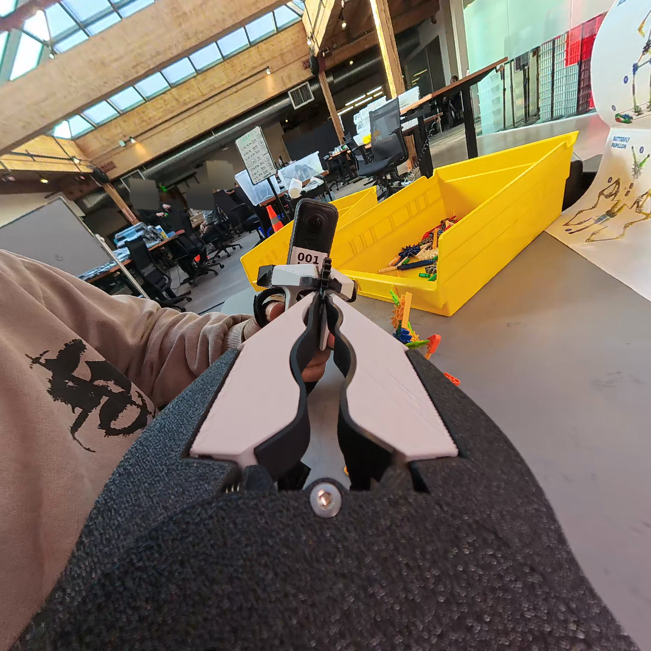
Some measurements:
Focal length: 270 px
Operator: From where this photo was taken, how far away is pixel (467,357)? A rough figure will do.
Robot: Around 26 centimetres
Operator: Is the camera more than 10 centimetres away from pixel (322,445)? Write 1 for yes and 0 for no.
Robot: 1
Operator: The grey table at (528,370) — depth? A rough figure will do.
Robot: Around 22 centimetres
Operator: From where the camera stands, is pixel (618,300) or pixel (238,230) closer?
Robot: Pixel (618,300)
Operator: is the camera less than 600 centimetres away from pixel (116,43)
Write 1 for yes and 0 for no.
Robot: 1
